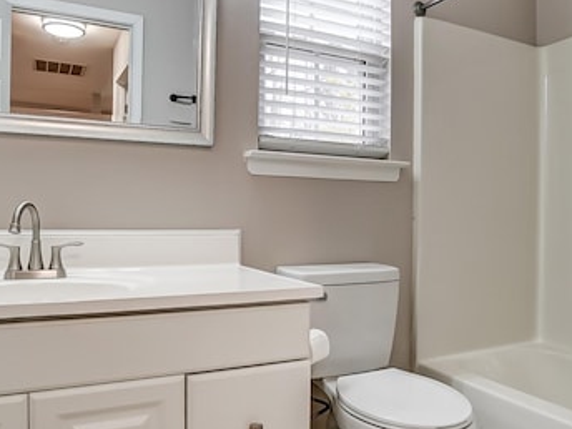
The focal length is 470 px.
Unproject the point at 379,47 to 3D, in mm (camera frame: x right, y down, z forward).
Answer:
(379, -677, 1932)

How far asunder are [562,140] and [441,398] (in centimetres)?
147

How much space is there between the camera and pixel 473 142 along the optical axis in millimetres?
2118

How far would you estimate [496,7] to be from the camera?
2276 millimetres

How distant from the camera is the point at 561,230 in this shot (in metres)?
2.25

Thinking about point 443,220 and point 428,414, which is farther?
point 443,220

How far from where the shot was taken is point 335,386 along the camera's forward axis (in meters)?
1.51

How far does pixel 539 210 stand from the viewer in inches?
91.7

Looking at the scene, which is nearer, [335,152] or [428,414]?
[428,414]

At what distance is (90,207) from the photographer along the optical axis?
1.41 meters

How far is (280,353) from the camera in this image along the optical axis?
113 centimetres

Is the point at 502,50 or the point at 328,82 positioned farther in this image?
the point at 502,50

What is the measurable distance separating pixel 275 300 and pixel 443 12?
1613 millimetres

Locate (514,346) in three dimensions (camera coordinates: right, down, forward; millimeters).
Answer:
(1040, 604, 2188)

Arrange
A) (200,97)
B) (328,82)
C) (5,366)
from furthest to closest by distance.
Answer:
(328,82) > (200,97) > (5,366)

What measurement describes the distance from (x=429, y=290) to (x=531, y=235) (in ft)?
2.27

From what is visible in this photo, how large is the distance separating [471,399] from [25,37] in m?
1.84

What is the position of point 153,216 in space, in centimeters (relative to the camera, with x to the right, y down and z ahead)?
(-42, 1, 150)

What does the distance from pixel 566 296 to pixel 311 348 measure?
5.20 feet

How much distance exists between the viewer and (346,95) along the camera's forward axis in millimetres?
1873

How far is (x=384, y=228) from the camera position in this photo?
1.94m

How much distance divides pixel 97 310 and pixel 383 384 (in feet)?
3.17

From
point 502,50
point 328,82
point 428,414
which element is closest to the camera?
point 428,414
